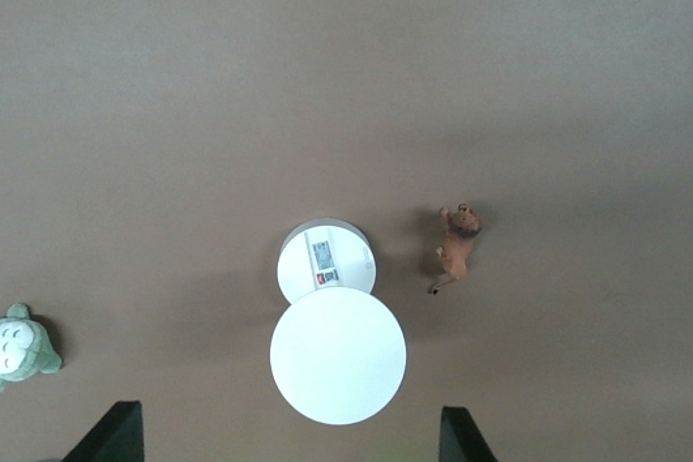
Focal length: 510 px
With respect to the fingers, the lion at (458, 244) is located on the right.
